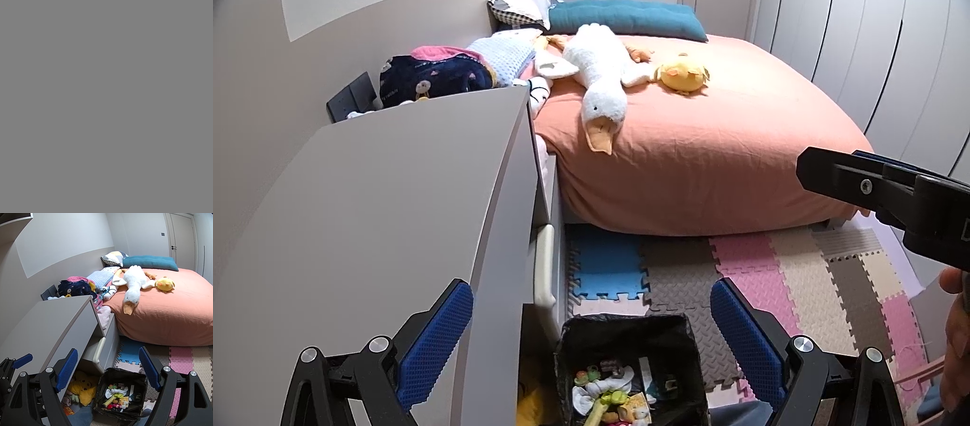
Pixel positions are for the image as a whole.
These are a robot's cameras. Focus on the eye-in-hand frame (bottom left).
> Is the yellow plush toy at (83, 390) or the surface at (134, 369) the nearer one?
The yellow plush toy at (83, 390).
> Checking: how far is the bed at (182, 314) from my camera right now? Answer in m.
About 0.664 m.
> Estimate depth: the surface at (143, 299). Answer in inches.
About 33.6 in.
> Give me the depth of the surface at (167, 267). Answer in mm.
About 1406 mm.
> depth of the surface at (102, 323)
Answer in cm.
About 73.0 cm.
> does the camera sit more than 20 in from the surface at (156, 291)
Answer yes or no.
Yes.
